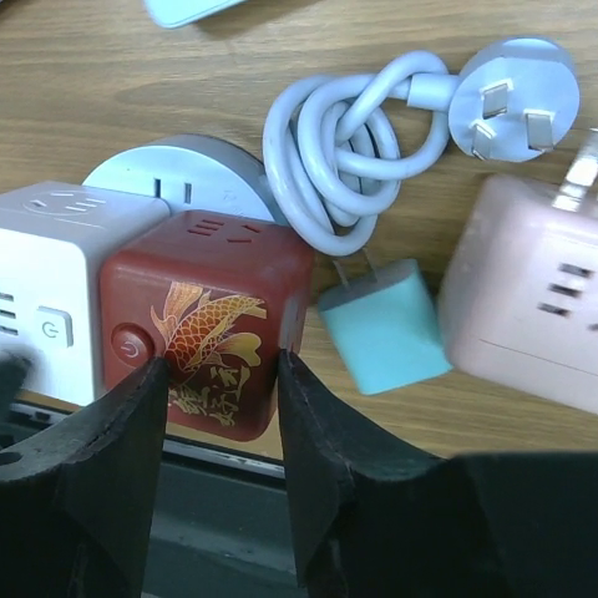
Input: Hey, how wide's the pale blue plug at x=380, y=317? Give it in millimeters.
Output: My estimate is 40 millimeters.
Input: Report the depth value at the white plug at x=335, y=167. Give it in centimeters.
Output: Looks like 15.7 centimeters.
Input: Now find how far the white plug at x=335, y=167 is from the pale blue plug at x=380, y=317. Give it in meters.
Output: Looks like 0.061 meters.
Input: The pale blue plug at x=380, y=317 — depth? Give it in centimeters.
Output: Approximately 18.7 centimeters.
